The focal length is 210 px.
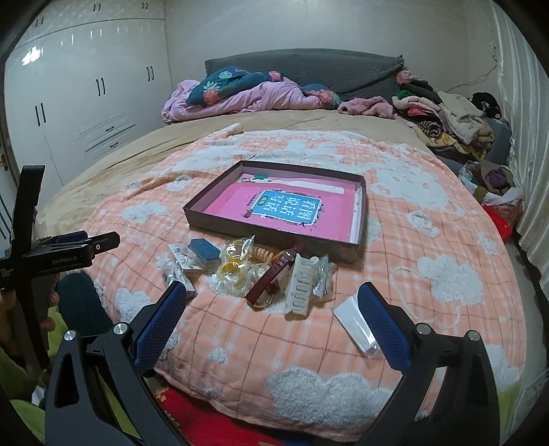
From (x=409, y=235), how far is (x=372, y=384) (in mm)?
258

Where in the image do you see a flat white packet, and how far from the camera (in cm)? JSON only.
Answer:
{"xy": [355, 324], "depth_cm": 21.1}

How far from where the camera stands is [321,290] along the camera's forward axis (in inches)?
9.81

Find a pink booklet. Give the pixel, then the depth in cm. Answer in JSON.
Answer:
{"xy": [237, 201], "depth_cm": 43.5}

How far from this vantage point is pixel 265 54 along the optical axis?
171.8cm

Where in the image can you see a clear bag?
[233,264]

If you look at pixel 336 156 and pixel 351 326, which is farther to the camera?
pixel 336 156

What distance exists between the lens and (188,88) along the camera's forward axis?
4.882ft

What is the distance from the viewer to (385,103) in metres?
1.274

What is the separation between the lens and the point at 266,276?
0.257 m

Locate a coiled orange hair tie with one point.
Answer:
(263, 255)

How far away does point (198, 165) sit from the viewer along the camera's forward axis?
617mm

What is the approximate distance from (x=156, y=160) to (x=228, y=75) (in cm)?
115.0

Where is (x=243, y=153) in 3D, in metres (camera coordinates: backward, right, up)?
(-0.668, -0.098, 0.239)

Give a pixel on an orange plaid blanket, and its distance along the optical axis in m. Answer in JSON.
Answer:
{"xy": [429, 213], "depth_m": 0.367}

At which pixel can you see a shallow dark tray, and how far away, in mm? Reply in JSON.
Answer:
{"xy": [206, 220], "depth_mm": 350}

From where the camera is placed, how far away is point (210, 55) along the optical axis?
1923 millimetres

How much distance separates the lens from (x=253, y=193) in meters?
0.450

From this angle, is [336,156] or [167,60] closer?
[336,156]

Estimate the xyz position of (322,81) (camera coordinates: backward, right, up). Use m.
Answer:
(-1.684, 0.484, 1.415)

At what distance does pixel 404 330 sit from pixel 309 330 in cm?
18.0

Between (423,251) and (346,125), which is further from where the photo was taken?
(346,125)

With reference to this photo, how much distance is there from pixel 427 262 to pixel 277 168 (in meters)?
0.388
